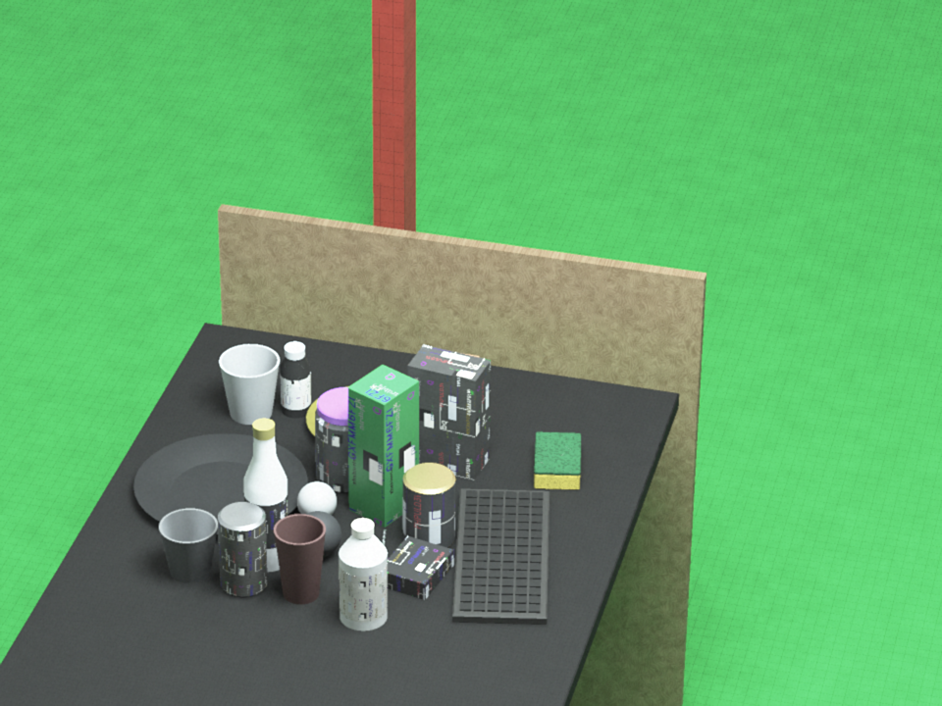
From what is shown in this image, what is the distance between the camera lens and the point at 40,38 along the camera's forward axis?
309.37 inches

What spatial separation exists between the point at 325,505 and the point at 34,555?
4.836 ft

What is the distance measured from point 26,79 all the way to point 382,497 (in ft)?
10.151

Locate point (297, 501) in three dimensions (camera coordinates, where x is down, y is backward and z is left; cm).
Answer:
(21.3, -486.3, 24.8)

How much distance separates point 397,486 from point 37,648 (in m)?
0.577

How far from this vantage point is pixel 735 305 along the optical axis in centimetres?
692.4

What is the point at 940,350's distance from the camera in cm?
679.1

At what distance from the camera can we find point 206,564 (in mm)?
4745

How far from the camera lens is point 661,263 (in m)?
7.058

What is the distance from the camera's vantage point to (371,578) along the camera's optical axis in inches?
181.94

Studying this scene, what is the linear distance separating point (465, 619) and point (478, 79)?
10.462ft

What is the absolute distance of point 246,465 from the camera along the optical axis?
16.366 ft

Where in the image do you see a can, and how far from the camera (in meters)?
(430, 504), 4.768 meters

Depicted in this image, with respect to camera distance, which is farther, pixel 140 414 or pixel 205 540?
pixel 140 414

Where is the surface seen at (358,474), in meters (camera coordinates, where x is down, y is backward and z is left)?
(0.173, -4.853, 0.160)

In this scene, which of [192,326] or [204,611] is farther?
[192,326]

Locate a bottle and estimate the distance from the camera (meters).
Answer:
(295, 381), 5.063 meters

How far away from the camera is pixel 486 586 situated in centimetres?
473.1

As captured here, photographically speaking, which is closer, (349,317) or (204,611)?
(204,611)
